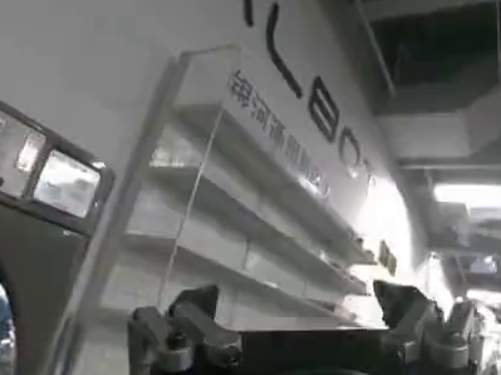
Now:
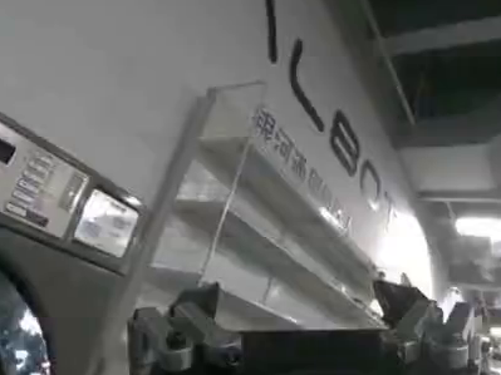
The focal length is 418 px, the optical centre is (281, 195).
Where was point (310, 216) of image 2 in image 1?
[288, 183]
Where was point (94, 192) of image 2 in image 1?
[52, 152]
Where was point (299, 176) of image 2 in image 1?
[277, 143]
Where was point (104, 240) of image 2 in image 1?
[66, 201]
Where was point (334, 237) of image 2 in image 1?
[313, 204]
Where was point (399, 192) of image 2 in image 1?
[379, 159]
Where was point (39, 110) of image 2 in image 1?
[2, 74]
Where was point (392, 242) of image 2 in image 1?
[371, 209]
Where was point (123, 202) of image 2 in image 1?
[84, 163]
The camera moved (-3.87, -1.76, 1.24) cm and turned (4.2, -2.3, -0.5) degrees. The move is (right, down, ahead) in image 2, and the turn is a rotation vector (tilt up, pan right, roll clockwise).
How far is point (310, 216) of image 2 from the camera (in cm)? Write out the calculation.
Same point in image 1: (288, 183)
Lens distortion: small
With the camera's turn undone = (288, 183) rotated by (-4.2, 2.3, 0.5) degrees = (305, 214)
Shift in x = 305 − 310 = -5 px, too small to triangulate
Estimated depth ≈ 266.3 cm
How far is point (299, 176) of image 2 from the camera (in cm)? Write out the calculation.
Same point in image 1: (277, 143)
Lens distortion: small
With the camera's turn undone = (277, 143) rotated by (-4.2, 2.3, 0.5) degrees = (294, 174)
Shift in x = 294 − 299 = -5 px, too small to triangulate
Estimated depth ≈ 308.7 cm
